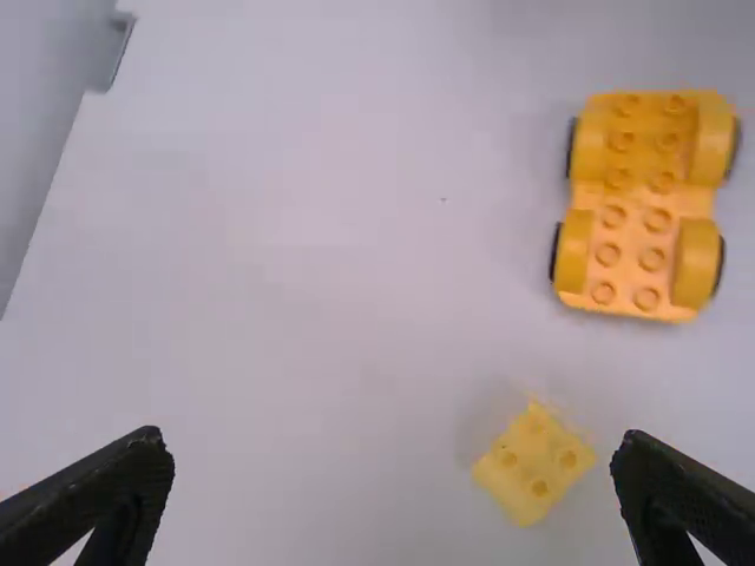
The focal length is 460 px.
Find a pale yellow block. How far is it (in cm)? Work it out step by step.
Pixel: (534, 462)
Edge pixels: (497, 501), (567, 427)
Span in pixels = sqrt((567 - 497)^2 + (501 - 427)^2) = 102 px
Actual span: about 4.4 cm
Distance = focal length * actual span / span in pixels = 460 * 4.4 / 102 = 19.8 cm
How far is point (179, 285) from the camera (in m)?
0.30
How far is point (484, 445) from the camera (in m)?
0.21
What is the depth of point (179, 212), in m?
0.31
